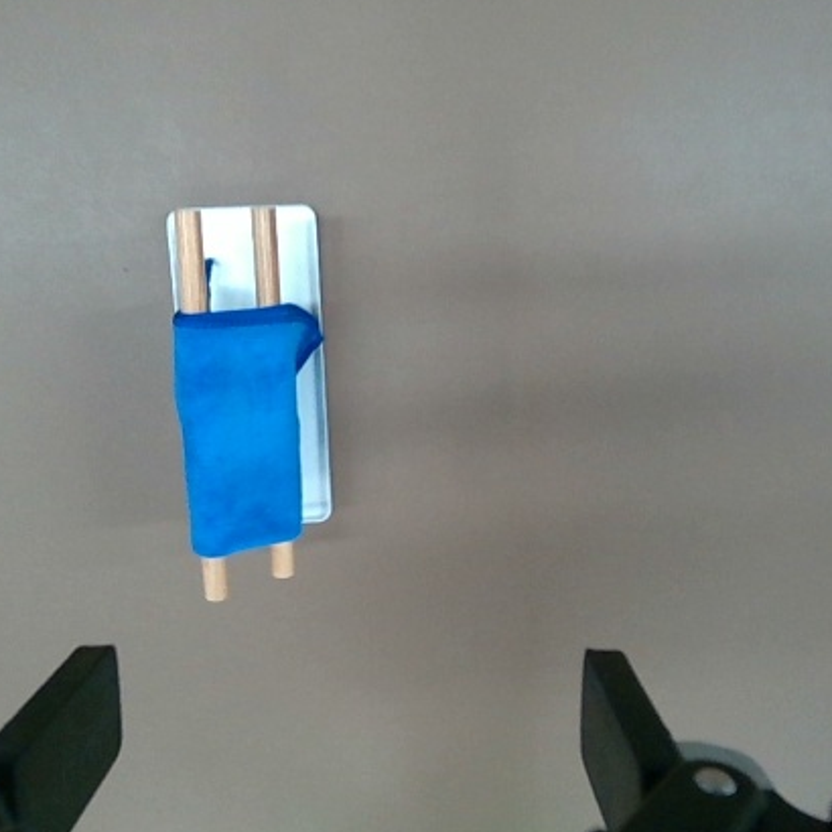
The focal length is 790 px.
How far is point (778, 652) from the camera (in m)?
0.691
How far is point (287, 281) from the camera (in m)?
0.585
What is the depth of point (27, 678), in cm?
63.7
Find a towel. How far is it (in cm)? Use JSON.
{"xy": [238, 360], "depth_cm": 47.2}
